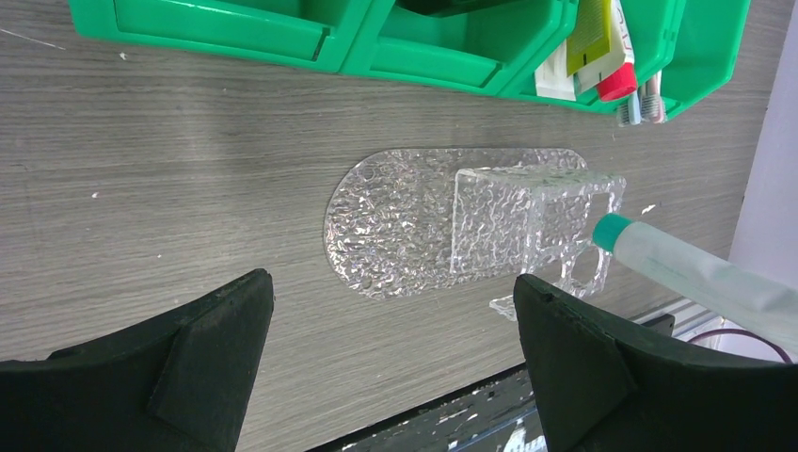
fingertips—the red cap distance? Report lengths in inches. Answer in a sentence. That's about 10.0 inches.
